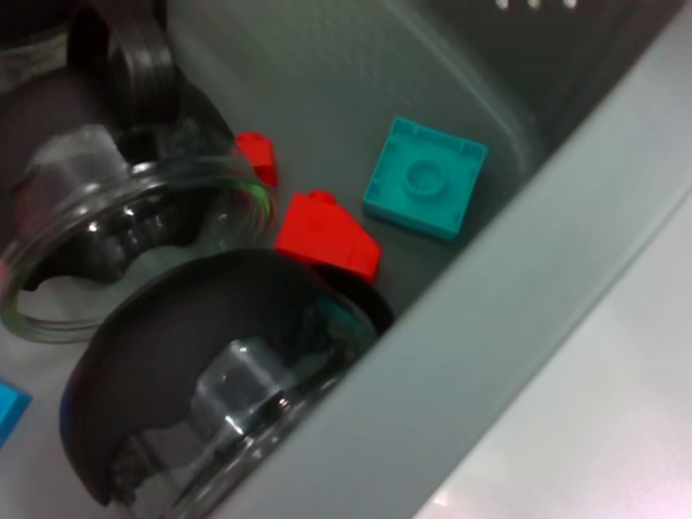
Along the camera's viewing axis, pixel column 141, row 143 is 153 mm out.
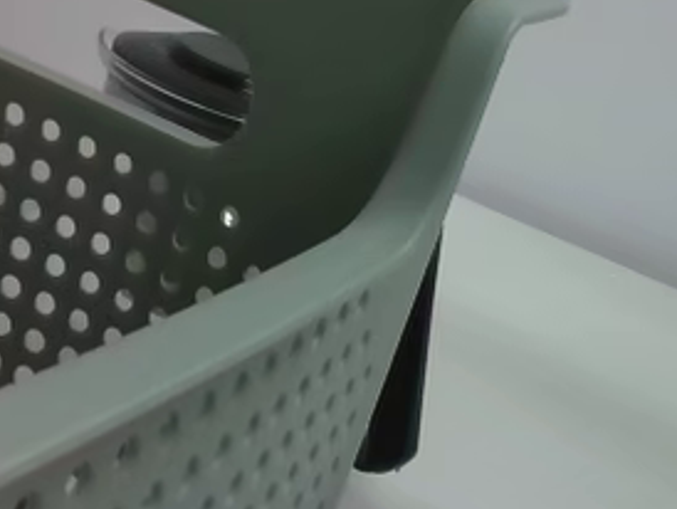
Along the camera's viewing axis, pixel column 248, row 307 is 191 mm out.
